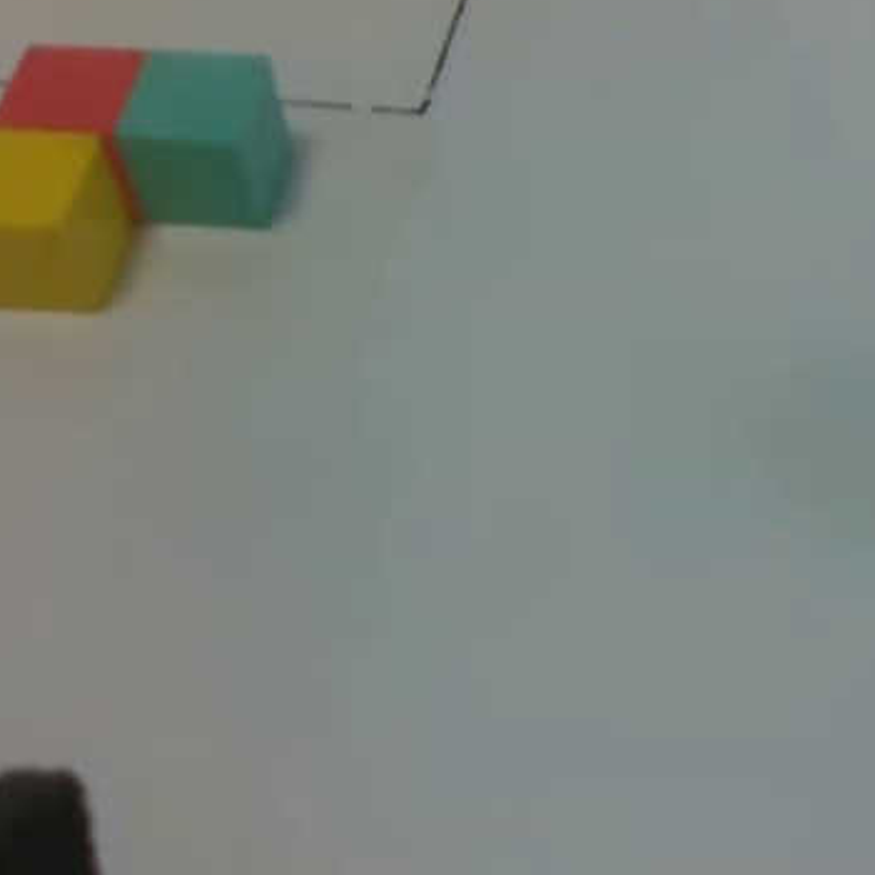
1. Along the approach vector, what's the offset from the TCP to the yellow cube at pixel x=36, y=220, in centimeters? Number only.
35.0
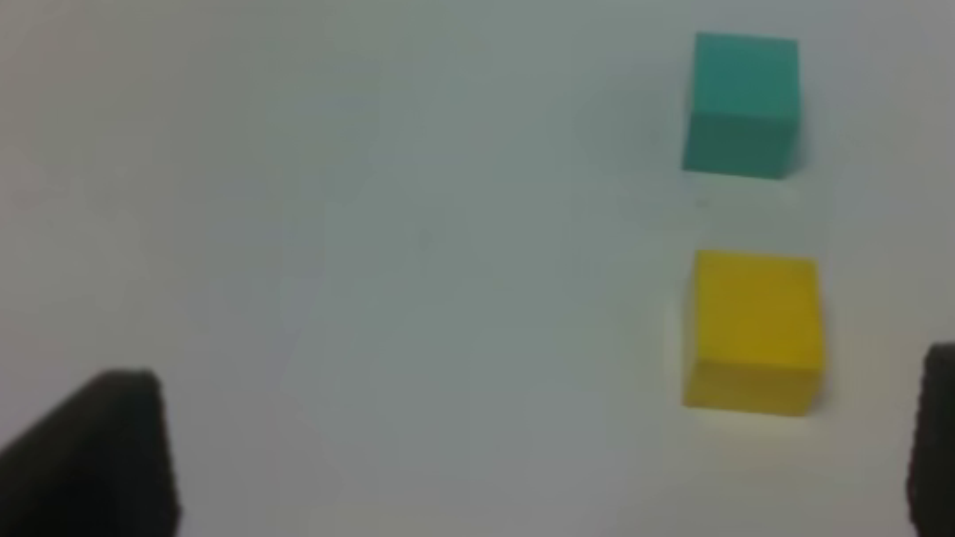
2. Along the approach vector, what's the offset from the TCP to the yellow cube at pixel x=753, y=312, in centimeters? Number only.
19.9
